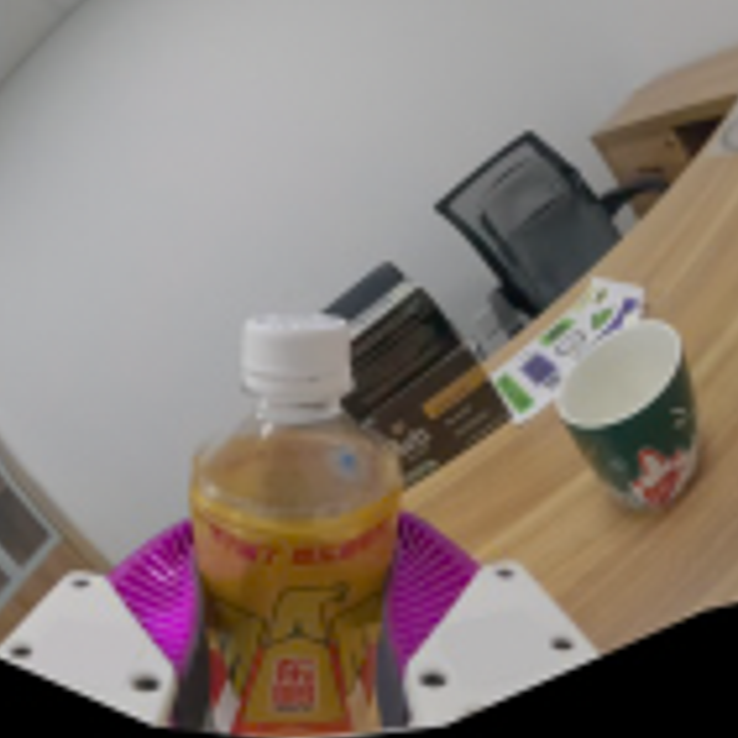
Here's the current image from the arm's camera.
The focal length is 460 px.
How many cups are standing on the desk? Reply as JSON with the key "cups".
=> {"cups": 1}
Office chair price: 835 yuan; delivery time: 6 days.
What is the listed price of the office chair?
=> The office chair is priced at 835 yuan.
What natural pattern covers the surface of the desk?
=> light wood grain
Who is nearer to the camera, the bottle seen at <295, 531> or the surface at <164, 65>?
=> The bottle seen at <295, 531>.
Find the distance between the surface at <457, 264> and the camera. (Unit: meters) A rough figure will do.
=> Approx. 1.6 m.
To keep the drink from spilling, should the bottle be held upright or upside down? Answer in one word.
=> Upright
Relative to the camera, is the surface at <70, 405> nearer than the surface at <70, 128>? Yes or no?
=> No.
